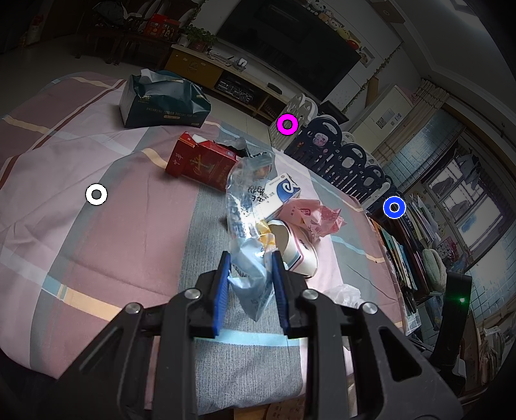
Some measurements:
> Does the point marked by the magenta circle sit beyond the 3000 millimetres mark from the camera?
No.
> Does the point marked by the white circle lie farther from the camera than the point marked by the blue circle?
No.
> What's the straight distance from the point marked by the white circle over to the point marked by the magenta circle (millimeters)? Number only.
1830
